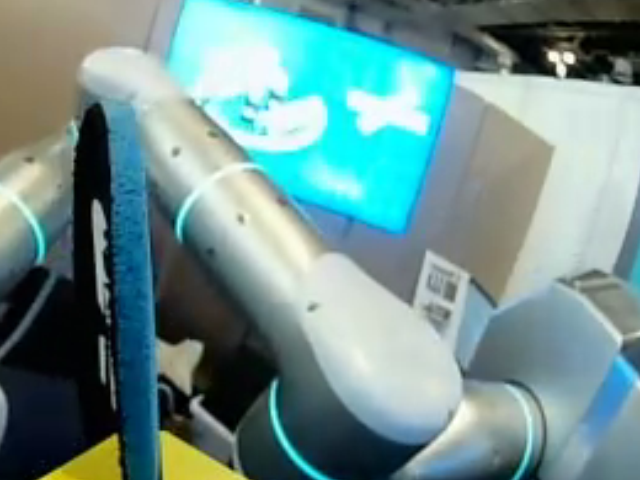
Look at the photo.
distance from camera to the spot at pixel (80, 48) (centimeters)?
192.8cm
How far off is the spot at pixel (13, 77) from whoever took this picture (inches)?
74.1in
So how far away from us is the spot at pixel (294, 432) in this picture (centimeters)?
35.9cm
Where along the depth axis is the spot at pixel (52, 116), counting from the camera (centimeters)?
196.2cm
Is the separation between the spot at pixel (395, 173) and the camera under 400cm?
yes
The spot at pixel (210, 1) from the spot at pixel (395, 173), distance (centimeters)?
91.5cm
